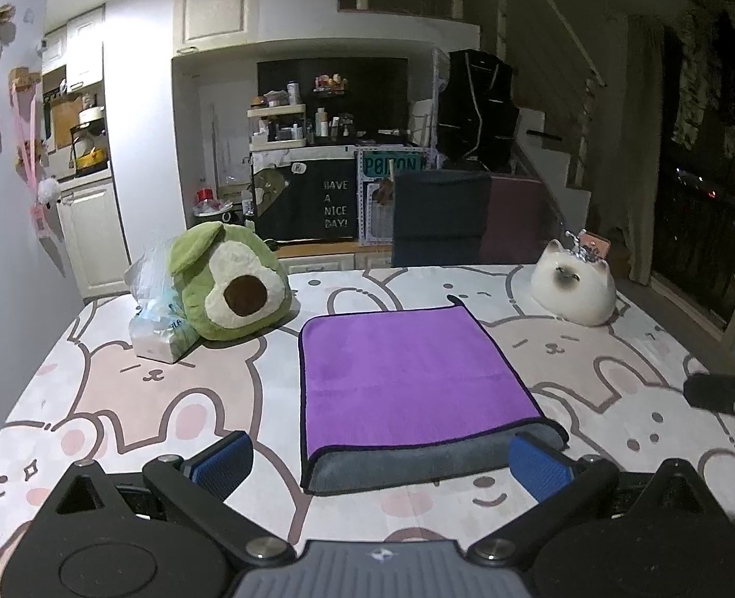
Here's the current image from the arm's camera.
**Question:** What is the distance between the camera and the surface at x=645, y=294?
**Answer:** around 239.7 cm

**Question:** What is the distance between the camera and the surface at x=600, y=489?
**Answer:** around 7.1 cm

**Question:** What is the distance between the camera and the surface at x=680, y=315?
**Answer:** around 213.9 cm

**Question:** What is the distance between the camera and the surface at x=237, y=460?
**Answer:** around 12.4 cm

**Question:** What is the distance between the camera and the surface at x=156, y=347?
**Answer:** around 51.8 cm

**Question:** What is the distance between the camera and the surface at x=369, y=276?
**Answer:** around 78.1 cm

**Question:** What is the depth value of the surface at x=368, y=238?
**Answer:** around 232.1 cm

